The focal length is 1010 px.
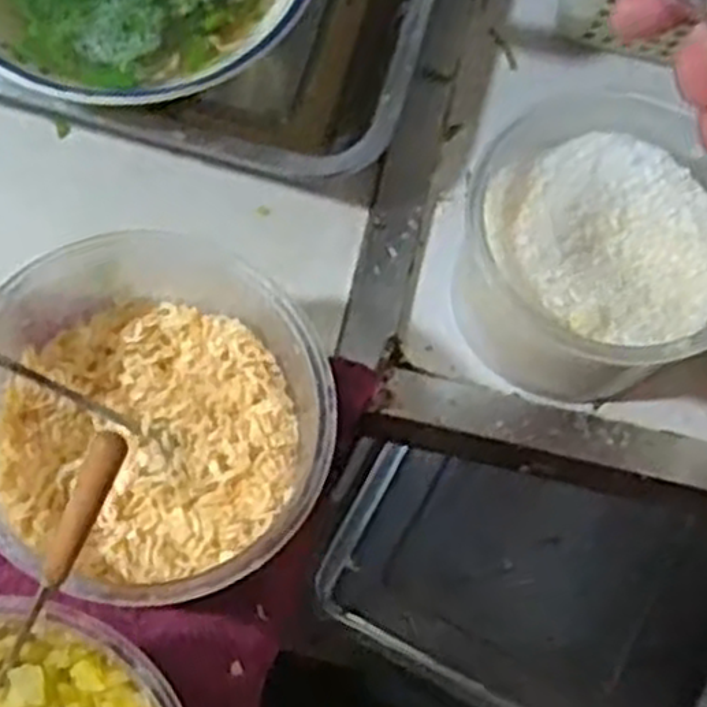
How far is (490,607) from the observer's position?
925mm

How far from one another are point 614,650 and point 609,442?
0.468 m

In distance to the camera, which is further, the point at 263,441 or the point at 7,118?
the point at 7,118

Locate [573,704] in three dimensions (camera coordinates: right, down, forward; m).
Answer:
(0.195, 0.313, 0.903)

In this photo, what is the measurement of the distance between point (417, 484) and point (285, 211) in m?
0.442

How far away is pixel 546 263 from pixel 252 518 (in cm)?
18.6

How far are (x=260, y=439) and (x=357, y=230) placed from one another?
0.155 metres

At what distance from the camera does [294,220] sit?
1.825 feet

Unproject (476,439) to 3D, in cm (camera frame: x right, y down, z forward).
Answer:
(5.9, 4.4, 51.8)

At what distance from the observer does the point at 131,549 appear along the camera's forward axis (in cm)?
42.3

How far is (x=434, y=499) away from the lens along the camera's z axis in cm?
94.2

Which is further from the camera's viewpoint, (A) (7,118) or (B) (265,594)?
(A) (7,118)

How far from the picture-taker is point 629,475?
52.0cm

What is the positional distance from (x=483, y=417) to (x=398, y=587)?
0.432 metres

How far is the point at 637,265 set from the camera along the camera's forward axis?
52.9 centimetres

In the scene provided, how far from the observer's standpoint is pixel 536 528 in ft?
3.110

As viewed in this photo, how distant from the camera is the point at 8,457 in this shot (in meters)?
0.432

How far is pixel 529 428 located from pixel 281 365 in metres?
0.137

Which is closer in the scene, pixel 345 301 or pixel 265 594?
pixel 265 594

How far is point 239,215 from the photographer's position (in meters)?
0.551

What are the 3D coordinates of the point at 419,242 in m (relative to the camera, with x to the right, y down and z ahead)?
(0.032, -0.056, 0.566)
